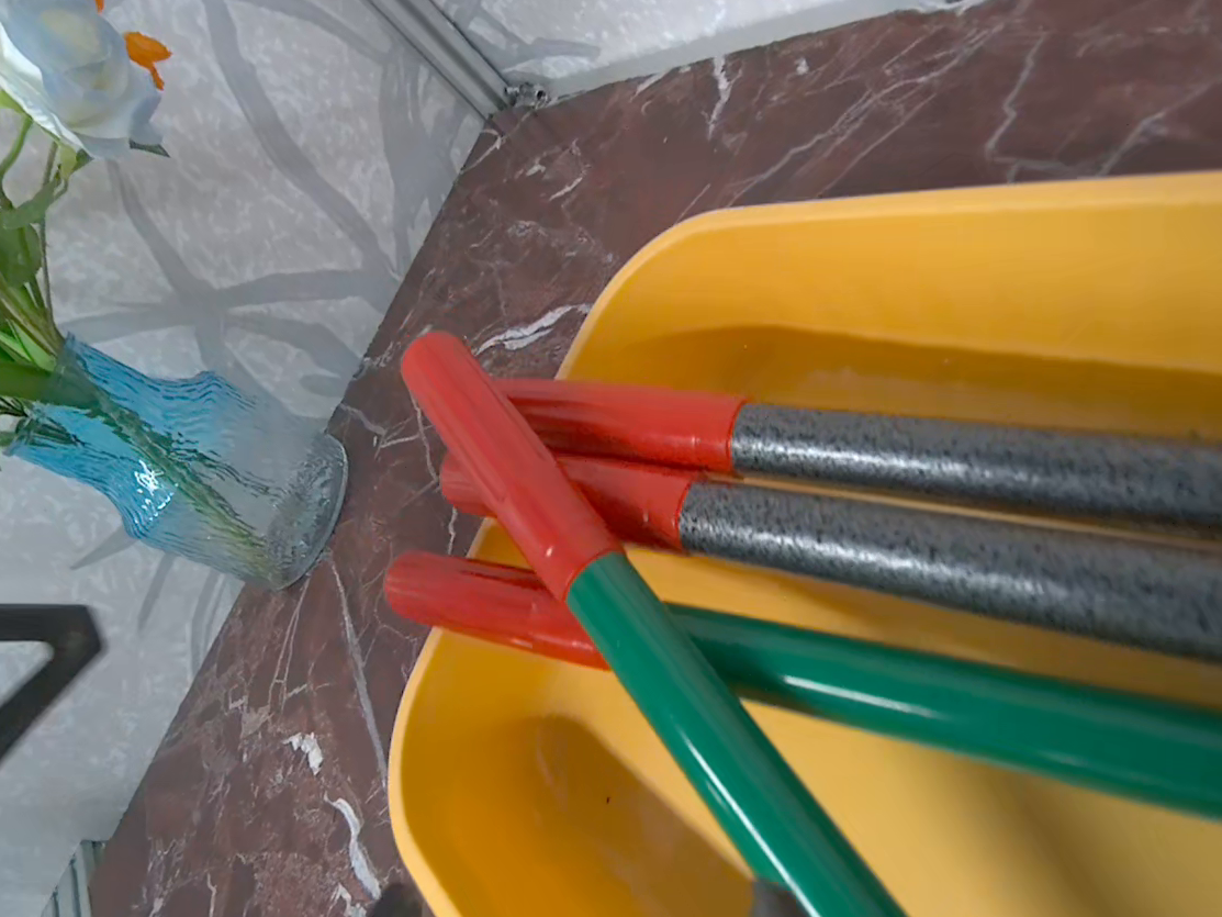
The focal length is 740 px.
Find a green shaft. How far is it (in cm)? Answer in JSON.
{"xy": [972, 703], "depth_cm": 17.6}
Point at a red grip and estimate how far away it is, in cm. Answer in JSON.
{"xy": [540, 506], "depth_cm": 22.1}
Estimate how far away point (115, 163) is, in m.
0.553
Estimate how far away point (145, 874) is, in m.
0.548
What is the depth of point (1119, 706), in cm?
16.4
